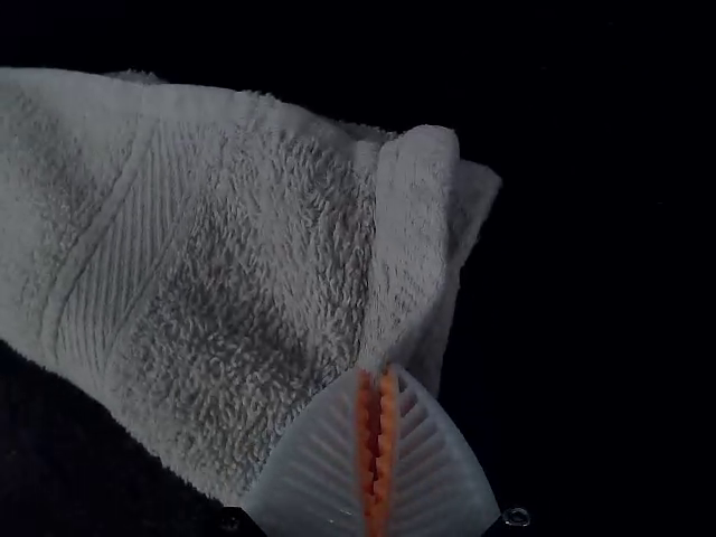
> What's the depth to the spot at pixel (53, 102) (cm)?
16.4 cm
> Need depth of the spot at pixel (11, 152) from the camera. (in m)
0.159 m
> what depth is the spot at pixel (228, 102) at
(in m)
0.152 m
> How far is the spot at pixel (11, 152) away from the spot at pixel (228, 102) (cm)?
7.6 cm
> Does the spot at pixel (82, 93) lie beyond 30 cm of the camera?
No
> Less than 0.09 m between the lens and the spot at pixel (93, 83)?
No
